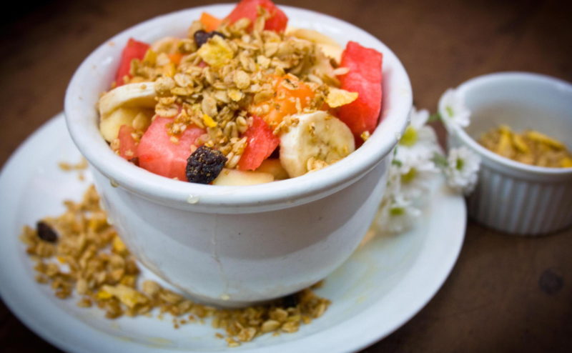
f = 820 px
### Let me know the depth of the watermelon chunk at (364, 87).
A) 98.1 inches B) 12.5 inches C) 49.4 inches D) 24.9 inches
B

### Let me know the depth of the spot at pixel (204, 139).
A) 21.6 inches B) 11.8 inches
B

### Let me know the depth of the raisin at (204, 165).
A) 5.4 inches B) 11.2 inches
B

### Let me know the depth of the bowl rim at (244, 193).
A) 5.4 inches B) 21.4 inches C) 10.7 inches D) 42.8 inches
C

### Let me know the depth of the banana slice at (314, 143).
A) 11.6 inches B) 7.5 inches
A

